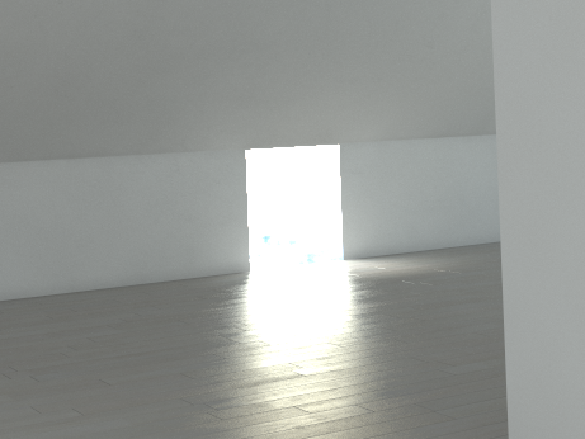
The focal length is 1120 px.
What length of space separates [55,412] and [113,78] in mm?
2866

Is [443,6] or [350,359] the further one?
[443,6]

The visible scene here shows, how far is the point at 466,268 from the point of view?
8.29m

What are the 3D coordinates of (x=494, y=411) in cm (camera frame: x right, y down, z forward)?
(77, 73, 453)

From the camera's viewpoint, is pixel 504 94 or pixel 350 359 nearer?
pixel 504 94

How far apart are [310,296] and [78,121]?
1.87 metres

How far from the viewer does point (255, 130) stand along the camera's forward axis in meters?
8.16

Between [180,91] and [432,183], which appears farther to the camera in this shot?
[432,183]

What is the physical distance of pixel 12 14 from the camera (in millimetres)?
6090

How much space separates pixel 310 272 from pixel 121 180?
1549 millimetres

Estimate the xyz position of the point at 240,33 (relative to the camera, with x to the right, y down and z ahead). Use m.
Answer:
(-0.33, -1.17, 7.04)

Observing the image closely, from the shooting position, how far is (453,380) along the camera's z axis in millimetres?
5044

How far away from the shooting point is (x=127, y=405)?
15.5 ft

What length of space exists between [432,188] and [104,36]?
12.0 feet

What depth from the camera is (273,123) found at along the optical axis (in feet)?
26.8

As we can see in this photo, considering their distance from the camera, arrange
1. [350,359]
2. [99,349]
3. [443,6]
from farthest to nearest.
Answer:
[443,6]
[99,349]
[350,359]

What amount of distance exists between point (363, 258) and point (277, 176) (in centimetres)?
1304

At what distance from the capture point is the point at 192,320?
6554mm

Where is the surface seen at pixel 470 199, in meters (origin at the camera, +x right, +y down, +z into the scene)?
(1.48, -0.17, 9.56)

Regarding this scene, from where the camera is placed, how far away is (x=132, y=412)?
4.61 m

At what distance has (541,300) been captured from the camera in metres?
3.67

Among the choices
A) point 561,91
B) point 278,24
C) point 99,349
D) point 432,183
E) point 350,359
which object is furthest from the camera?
point 432,183

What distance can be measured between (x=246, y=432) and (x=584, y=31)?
1.94 meters
